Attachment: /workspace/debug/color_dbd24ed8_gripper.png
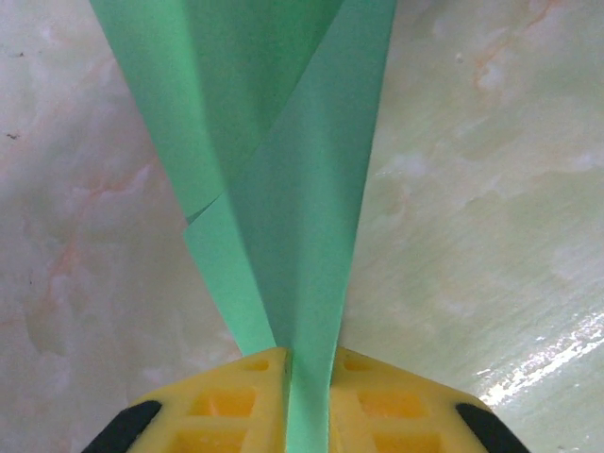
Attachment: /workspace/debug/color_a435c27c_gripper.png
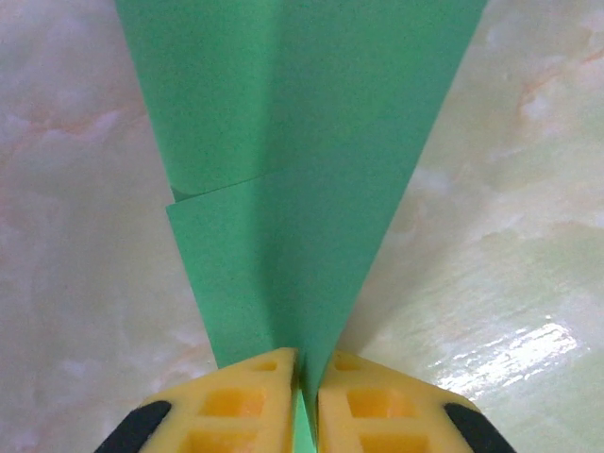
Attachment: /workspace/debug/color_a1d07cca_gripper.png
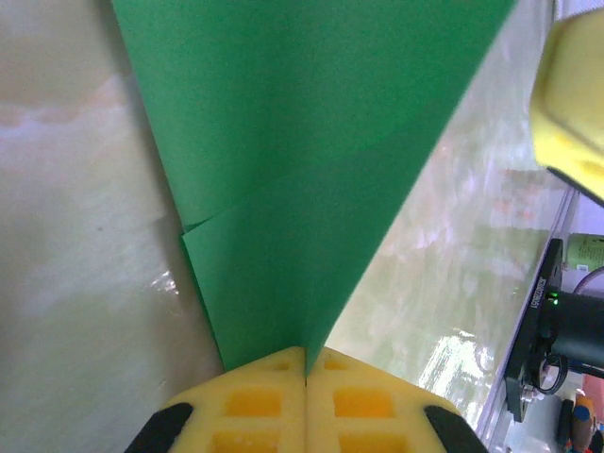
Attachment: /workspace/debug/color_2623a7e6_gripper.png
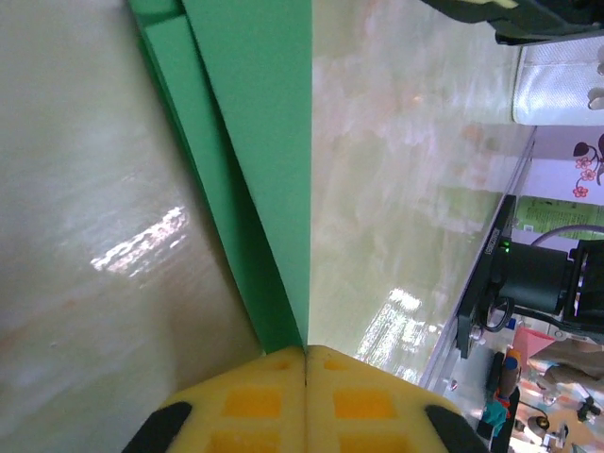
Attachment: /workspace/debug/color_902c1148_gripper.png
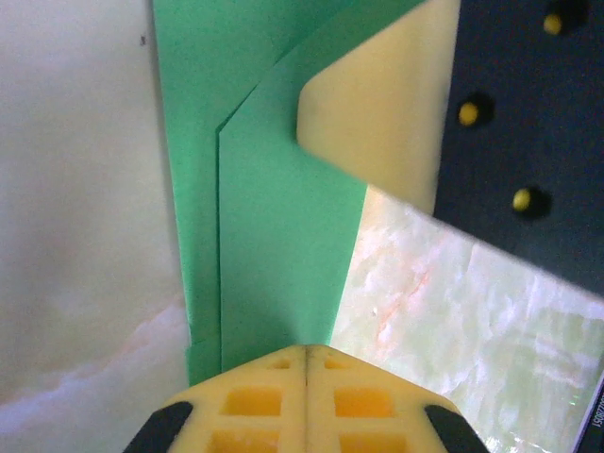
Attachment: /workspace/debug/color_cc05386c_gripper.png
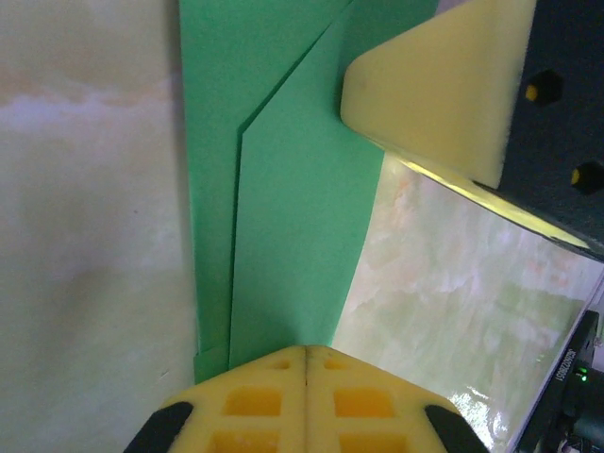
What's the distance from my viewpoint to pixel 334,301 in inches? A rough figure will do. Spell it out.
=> Four inches.
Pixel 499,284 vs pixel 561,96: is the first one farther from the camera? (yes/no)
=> Yes.
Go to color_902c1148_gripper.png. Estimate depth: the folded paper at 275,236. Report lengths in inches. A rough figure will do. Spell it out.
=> Three inches.
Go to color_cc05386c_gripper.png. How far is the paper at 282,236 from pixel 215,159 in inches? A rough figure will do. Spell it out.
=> One inch.
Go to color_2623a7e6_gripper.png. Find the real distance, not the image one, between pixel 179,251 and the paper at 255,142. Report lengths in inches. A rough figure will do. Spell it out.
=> One inch.
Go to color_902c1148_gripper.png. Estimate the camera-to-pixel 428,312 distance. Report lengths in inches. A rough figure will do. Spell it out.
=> Five inches.
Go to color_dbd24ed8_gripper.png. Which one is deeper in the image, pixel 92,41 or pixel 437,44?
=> Pixel 92,41.
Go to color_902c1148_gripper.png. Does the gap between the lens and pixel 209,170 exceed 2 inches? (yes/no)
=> Yes.
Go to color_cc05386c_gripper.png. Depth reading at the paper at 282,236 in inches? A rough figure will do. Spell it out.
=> Three inches.
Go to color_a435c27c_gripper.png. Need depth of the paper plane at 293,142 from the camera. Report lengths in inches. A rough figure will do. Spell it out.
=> Four inches.
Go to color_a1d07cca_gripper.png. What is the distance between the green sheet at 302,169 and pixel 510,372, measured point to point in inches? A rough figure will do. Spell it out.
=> Twelve inches.
